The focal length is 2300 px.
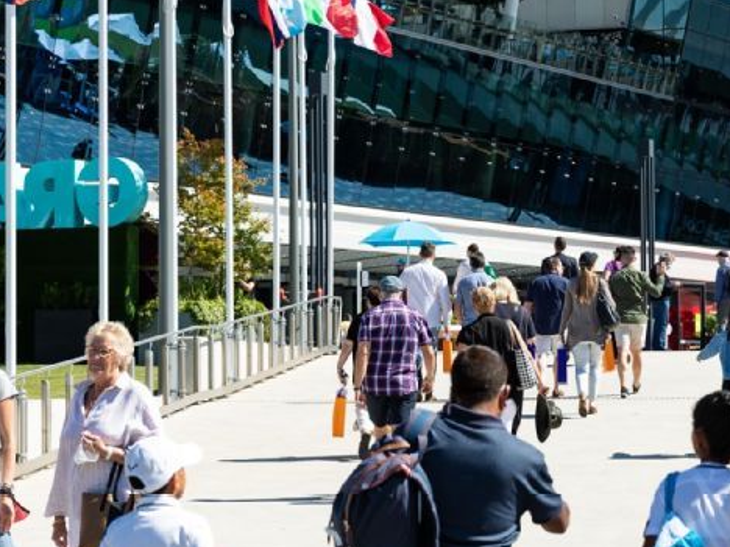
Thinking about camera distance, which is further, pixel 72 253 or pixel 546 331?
pixel 72 253

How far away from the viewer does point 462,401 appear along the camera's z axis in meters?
7.04

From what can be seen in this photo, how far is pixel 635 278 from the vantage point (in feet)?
80.4

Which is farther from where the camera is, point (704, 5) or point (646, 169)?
point (704, 5)

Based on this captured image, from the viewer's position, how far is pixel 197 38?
50477 mm

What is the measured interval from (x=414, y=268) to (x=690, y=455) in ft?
16.2

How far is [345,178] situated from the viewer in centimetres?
5706

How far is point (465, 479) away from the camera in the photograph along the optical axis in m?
6.91

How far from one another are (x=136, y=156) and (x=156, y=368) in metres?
21.5

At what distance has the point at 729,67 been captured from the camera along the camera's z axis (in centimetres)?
7257

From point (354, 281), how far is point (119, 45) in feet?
48.3

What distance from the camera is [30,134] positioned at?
150 feet

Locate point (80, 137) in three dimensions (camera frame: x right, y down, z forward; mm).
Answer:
(-5632, -2706, 46690)

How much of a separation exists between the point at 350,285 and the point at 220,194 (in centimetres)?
1970

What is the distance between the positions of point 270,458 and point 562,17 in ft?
165

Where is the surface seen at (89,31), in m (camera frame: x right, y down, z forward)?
(-5.43, -4.80, 46.47)

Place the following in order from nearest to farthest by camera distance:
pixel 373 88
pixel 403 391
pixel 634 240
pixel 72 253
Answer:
pixel 403 391, pixel 72 253, pixel 373 88, pixel 634 240

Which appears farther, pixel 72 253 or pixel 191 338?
pixel 72 253

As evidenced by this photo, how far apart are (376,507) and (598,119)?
60484mm

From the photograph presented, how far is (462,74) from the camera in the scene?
60.8 m

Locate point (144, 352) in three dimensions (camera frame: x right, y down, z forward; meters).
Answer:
(-2.36, 0.86, 25.22)

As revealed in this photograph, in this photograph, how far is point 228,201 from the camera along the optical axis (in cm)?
3124

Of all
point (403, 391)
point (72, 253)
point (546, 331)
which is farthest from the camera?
point (72, 253)
